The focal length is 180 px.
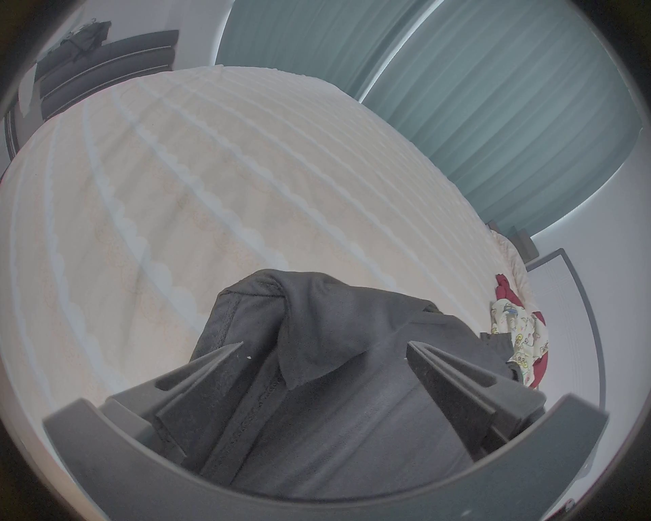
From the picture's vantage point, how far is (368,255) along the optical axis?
21.1 cm

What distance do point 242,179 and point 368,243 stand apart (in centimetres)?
16.8

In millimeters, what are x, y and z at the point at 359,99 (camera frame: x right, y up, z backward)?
(252, 1140, -971)

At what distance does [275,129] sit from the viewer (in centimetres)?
25.4

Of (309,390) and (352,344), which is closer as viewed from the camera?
(309,390)

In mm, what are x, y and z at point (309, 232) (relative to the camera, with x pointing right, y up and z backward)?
(-16, 30, -185)

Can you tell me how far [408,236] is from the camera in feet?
0.919

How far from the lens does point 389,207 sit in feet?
0.969

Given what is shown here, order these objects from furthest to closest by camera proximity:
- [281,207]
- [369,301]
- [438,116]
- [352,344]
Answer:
[438,116]
[281,207]
[369,301]
[352,344]

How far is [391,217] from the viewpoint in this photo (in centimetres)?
28.1

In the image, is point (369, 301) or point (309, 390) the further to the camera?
point (369, 301)

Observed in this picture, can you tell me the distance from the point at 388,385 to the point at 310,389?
7.9 cm

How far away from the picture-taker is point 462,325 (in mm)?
215

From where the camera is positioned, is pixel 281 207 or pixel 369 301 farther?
pixel 281 207

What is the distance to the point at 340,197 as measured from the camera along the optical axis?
0.783ft

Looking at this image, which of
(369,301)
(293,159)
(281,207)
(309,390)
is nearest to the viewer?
(309,390)

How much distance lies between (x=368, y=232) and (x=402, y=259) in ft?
0.214

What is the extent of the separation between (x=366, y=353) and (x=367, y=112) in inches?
40.68

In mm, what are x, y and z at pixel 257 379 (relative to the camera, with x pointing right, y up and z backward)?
(-44, -79, -100)

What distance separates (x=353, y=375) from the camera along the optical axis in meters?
0.129

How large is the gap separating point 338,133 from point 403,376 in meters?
0.471

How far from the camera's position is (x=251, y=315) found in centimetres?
11.2

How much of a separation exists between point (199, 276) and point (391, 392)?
0.635ft
